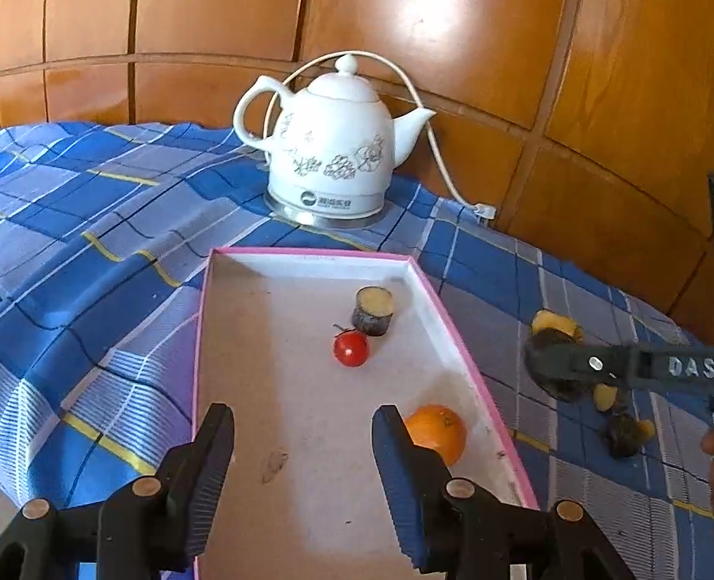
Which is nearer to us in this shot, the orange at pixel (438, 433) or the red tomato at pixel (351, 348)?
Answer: The orange is nearer.
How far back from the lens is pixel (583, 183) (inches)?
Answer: Looks like 19.8 in.
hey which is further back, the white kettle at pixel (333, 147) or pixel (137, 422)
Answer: That would be the white kettle at pixel (333, 147).
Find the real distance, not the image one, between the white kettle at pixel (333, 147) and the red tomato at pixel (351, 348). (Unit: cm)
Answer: Just about 22.9 cm.
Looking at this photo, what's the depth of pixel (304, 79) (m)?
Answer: The camera is 0.546 m from pixel (304, 79).
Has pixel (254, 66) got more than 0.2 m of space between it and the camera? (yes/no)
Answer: Yes.
